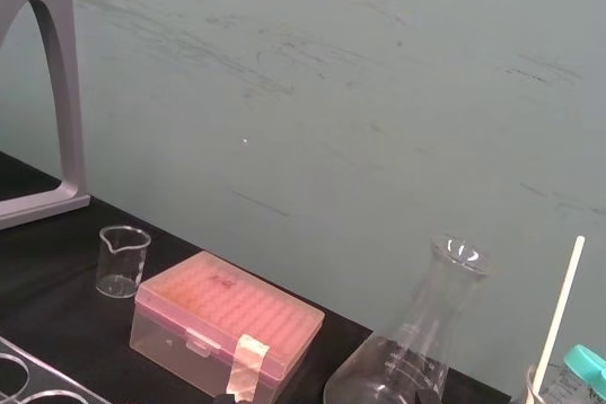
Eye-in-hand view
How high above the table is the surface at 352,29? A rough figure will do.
26 centimeters
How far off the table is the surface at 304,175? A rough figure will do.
4 centimeters
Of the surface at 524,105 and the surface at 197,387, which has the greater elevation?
The surface at 524,105
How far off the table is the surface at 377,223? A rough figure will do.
2 centimeters
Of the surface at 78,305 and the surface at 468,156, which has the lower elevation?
The surface at 78,305
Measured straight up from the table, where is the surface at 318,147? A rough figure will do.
9 centimeters
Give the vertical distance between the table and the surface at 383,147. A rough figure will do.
13 centimeters
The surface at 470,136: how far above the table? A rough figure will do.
19 centimeters
